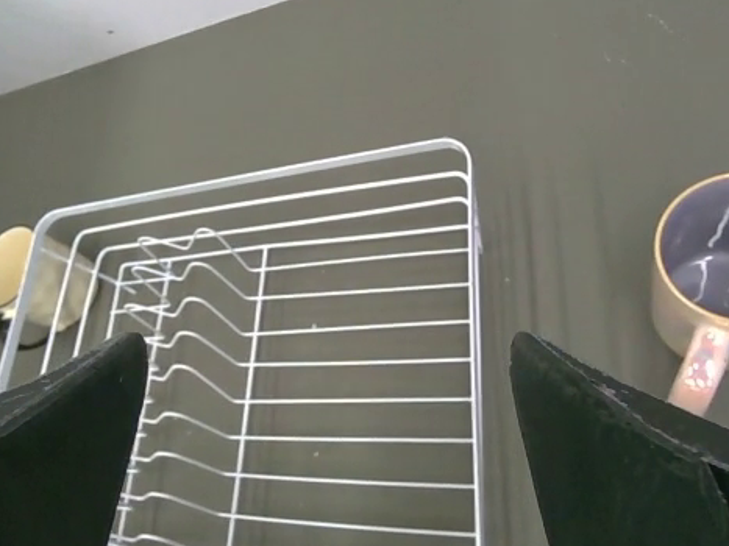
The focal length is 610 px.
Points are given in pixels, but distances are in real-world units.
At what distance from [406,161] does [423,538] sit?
0.31m

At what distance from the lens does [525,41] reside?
21.78 inches

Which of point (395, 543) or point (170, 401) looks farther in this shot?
point (170, 401)

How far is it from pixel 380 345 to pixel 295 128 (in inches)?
9.99

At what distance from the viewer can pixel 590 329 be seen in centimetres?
44.4

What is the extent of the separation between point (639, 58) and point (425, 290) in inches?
10.26

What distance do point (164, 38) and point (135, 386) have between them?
73.6 cm

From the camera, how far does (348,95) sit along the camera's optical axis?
0.61 metres

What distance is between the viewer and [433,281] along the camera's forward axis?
50.2cm

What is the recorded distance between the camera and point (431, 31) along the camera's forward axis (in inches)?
23.58

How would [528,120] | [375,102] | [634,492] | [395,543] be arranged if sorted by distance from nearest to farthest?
[634,492], [395,543], [528,120], [375,102]

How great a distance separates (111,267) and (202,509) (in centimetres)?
28.2

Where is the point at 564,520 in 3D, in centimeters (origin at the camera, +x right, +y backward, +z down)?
(3.7, -11.6, 4.6)

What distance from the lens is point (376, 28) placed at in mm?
628

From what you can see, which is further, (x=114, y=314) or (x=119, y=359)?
(x=114, y=314)

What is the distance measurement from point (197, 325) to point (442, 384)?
245 millimetres

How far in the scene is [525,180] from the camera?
50.5 centimetres

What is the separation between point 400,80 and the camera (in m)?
0.59

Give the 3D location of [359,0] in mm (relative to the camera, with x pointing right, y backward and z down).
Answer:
(-5, -653, -294)

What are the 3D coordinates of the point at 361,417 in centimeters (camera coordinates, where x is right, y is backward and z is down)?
(-0.3, -48.3, 11.3)

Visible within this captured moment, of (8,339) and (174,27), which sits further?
(174,27)

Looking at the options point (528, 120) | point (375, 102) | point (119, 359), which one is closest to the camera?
point (119, 359)

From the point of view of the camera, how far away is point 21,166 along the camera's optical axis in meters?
0.78
